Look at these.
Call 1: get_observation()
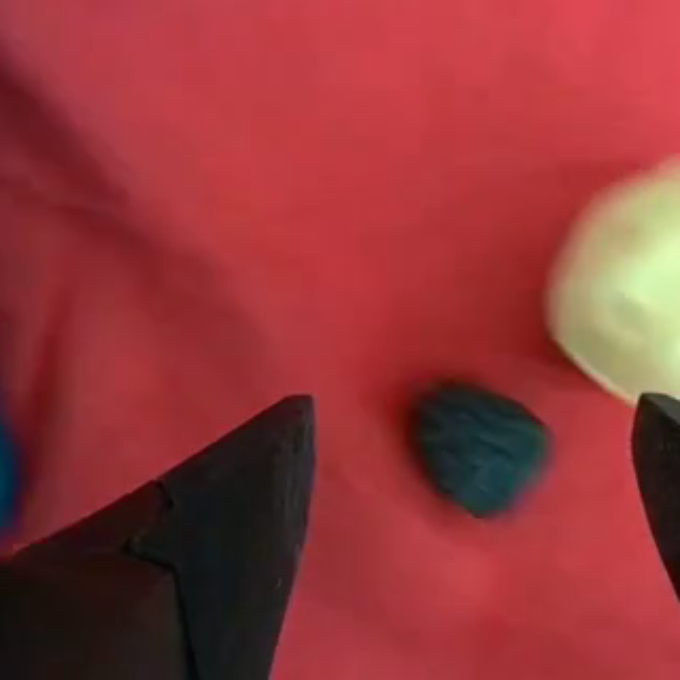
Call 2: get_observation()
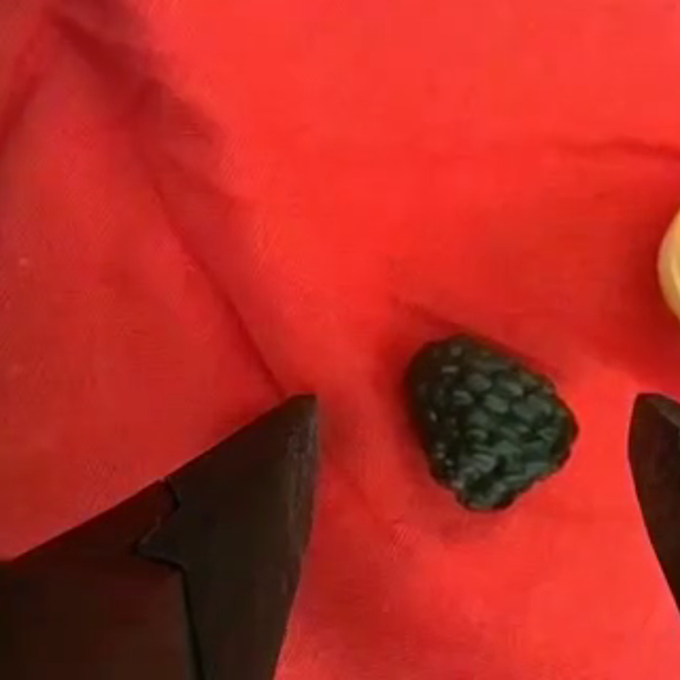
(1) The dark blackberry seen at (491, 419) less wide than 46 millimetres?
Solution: Yes.
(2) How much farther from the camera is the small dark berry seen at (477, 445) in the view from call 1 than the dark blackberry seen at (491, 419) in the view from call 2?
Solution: 27 millimetres.
